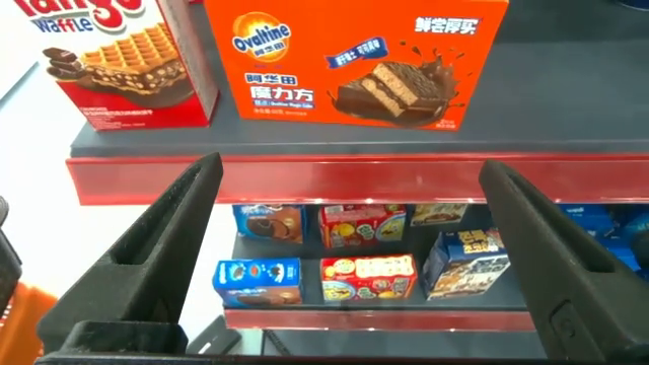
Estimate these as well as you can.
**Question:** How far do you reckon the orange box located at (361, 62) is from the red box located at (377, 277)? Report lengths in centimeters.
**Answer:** 37.9cm.

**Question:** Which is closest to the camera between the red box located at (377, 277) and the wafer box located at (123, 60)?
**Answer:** The wafer box.

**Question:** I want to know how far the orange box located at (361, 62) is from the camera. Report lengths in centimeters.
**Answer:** 21.3cm.

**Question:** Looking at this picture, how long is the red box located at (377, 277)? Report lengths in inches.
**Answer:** 5.8in.

